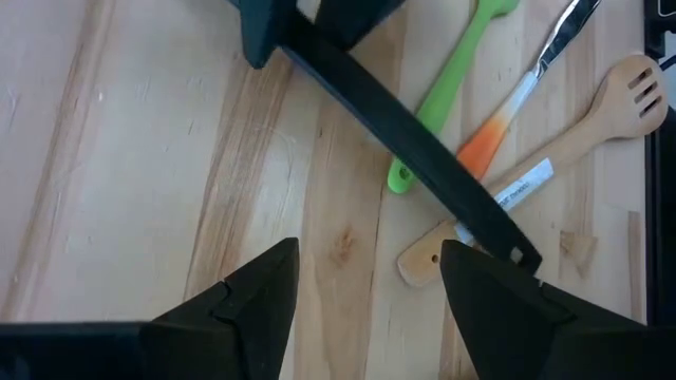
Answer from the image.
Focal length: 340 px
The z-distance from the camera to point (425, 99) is 193 mm.
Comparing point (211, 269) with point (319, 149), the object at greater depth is point (319, 149).
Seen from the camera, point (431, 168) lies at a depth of 148 mm.
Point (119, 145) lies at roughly 133 mm from the camera.
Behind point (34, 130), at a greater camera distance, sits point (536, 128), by 104 mm.
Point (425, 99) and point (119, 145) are 151 mm apart.
